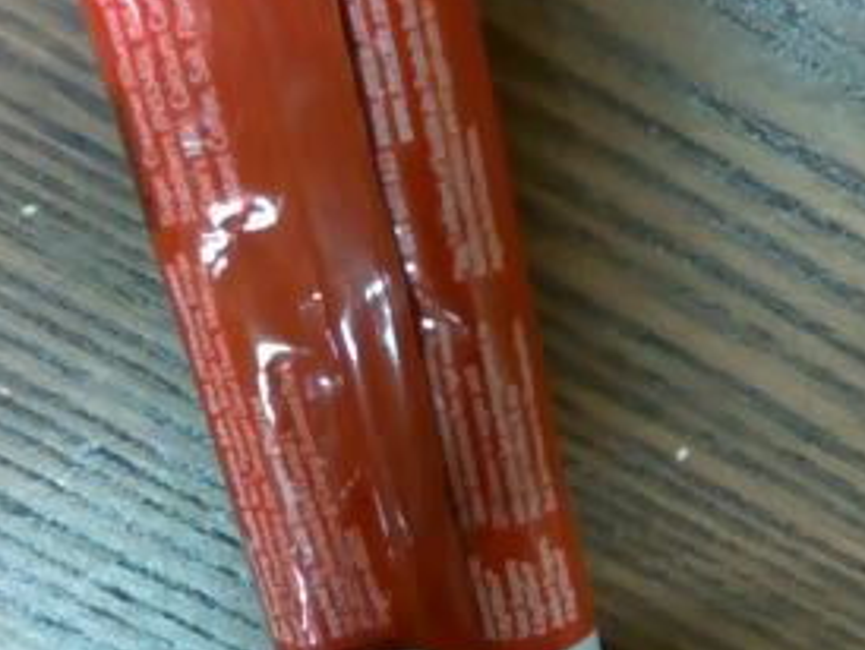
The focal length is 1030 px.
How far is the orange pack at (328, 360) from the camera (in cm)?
8.7
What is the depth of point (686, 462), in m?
0.09
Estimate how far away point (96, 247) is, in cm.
8.6
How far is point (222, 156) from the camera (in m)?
0.08
